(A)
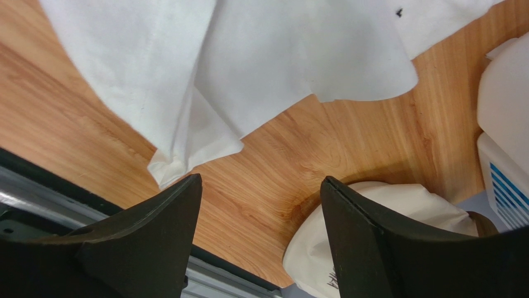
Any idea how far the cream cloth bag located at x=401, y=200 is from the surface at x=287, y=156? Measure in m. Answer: 0.119 m
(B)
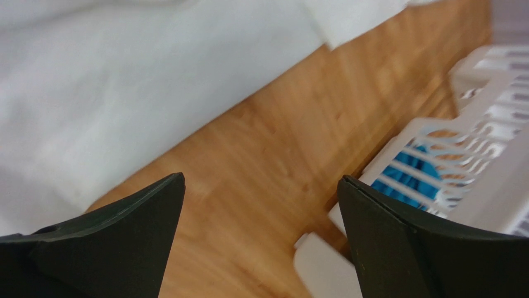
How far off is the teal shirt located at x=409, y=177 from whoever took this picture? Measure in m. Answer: 0.276 m
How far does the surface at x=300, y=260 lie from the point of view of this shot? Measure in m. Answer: 0.294 m
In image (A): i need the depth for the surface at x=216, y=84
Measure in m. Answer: 0.180 m
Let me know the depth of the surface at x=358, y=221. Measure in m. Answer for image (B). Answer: 0.117 m
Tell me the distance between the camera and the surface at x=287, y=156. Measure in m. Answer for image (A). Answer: 0.235 m
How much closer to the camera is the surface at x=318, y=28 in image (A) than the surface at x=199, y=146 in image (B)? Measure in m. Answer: 0.055 m
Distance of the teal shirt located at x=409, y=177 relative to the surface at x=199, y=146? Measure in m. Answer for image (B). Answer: 0.216 m
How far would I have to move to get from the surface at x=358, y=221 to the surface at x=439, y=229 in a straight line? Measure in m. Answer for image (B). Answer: 0.047 m
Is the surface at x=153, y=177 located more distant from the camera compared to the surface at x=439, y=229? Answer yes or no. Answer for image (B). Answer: yes
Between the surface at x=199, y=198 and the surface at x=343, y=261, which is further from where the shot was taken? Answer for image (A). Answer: the surface at x=199, y=198
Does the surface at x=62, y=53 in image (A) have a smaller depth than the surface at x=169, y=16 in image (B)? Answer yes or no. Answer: yes
